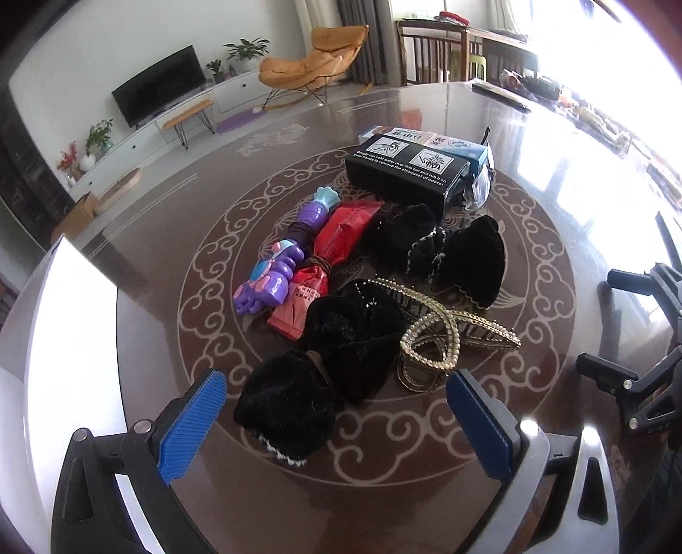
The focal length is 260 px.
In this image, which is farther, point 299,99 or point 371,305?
point 299,99

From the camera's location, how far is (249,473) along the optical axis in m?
0.130

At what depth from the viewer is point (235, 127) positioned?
174.6 centimetres

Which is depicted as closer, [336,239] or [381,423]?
[381,423]

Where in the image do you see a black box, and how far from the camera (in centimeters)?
(405,170), 20.0 centimeters

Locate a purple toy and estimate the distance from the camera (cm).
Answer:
(277, 264), 17.1 cm

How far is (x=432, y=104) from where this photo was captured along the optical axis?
1.184 ft

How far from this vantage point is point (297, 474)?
0.419ft

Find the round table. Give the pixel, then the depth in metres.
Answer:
[170, 238], 0.263 metres

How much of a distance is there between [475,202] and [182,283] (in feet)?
0.941

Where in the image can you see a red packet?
(328, 255)

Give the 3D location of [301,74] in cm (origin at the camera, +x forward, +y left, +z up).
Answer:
(129.1, 22.2, 147.5)

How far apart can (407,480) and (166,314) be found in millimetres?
232

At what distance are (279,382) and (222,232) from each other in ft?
0.602

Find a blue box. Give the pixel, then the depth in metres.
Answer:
[451, 147], 0.210 metres

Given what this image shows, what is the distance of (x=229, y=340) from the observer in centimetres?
18.2

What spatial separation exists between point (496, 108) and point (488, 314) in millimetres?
489

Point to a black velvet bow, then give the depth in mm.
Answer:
(323,362), 136 mm

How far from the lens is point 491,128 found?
0.299m

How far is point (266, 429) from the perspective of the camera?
11.6 cm

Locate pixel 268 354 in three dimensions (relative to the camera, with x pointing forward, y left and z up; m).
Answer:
(0.172, 0.045, -0.042)

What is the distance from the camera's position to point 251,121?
1.706 meters

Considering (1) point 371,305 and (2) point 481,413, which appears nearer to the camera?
(2) point 481,413
